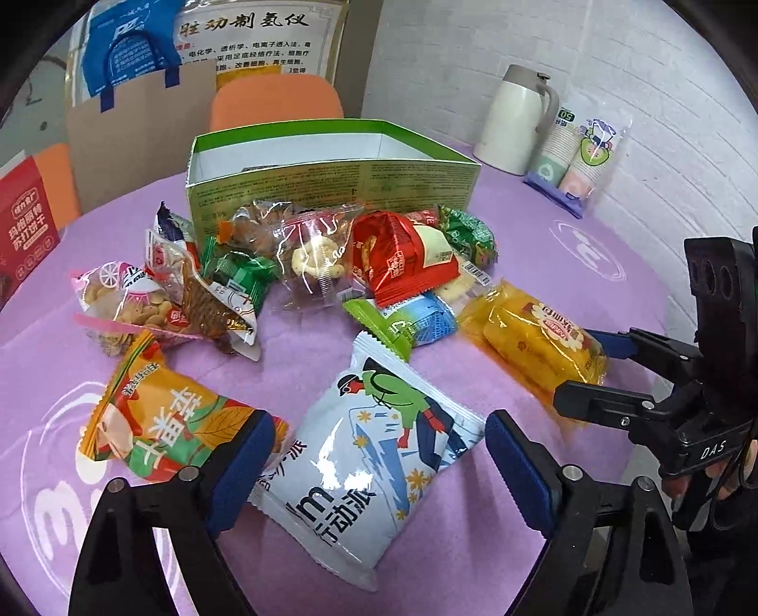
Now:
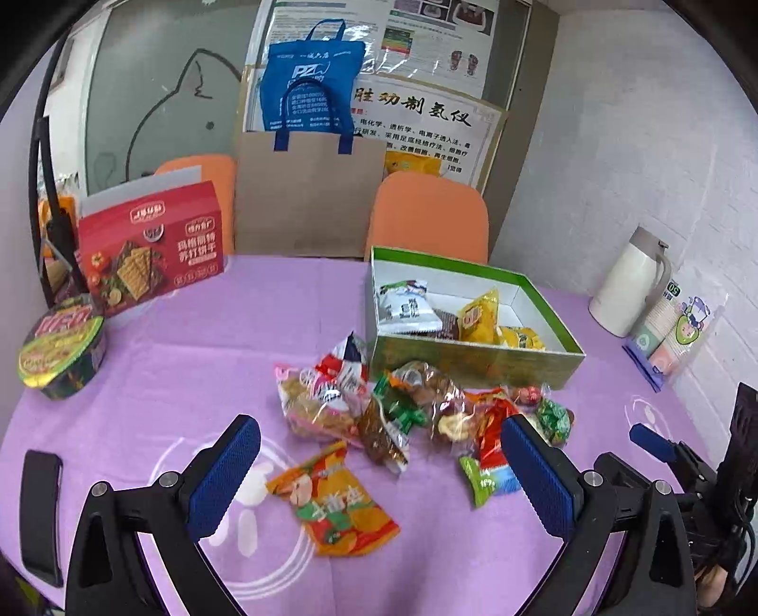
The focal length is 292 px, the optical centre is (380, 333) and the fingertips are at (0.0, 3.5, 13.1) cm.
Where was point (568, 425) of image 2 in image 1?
[489, 234]
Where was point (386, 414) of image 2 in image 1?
[210, 275]
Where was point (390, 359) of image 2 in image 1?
[216, 218]
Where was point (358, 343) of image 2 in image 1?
[177, 221]
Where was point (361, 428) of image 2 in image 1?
[185, 309]
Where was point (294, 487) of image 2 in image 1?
[102, 431]
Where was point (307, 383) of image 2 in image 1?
[112, 282]
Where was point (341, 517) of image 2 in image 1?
[190, 446]
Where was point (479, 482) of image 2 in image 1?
[387, 329]
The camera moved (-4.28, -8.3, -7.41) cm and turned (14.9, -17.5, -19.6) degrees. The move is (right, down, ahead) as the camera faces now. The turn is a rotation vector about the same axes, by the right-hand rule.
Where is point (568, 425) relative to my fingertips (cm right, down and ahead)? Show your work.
Match in image 1: (489, 234)
Lens distortion: too large to triangulate
Estimated depth ≈ 25.8 cm
Right of the camera ≈ 20.4 cm
Down from the camera ≈ 10.0 cm
From the fingertips = (right, down, depth) − fingertips = (20.4, 10.0, 25.8) − (0.0, 3.5, 13.1) = (20.4, 6.5, 12.7) cm
Between the fingers? no
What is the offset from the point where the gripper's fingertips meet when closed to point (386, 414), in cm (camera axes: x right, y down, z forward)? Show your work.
Match in image 1: (210, 275)
Lens distortion: too large to triangulate
Estimated depth ≈ 24.6 cm
Right of the camera ≈ 0.5 cm
Down from the camera ≈ 7.1 cm
From the fingertips = (right, down, depth) − fingertips = (0.5, 7.1, 24.6) − (0.0, 3.5, 13.1) = (0.5, 3.6, 11.5) cm
Between the fingers? no
